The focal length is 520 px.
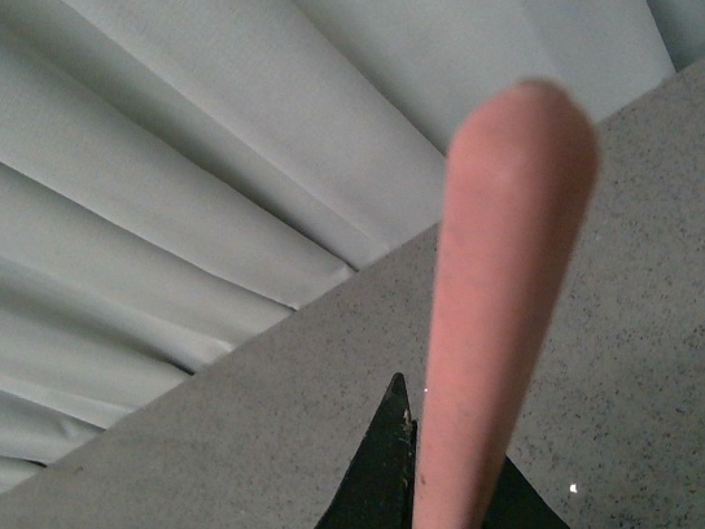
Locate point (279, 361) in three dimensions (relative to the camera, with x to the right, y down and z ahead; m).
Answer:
(-0.074, 0.097, 0.519)

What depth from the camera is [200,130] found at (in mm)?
383

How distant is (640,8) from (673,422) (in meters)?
0.266

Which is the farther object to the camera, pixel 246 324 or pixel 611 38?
pixel 246 324

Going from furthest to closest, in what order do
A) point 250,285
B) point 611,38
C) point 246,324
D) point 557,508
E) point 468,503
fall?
point 246,324 → point 250,285 → point 611,38 → point 557,508 → point 468,503

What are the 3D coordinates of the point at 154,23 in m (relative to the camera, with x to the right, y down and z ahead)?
(-0.112, -0.136, 0.292)

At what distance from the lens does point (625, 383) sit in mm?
294

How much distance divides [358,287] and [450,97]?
19.2 centimetres

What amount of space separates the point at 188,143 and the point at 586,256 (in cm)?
30.1

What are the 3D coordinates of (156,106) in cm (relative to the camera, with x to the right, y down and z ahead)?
(-14.0, -11.2, 36.8)

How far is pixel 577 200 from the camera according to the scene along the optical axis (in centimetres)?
3.9

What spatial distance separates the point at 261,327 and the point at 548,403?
1.063 ft

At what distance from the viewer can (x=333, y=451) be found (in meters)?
0.420

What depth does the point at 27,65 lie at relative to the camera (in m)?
0.326

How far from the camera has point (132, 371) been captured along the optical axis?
60.9cm

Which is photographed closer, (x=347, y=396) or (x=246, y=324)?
(x=347, y=396)

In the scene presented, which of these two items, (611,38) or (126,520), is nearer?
(611,38)

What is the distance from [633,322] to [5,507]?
955 mm

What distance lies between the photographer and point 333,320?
49.2 cm

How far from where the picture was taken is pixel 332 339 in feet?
1.582

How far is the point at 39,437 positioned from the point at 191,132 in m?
0.559

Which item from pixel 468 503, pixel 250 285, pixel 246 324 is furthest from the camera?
pixel 246 324

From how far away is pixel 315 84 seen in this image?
1.113 feet
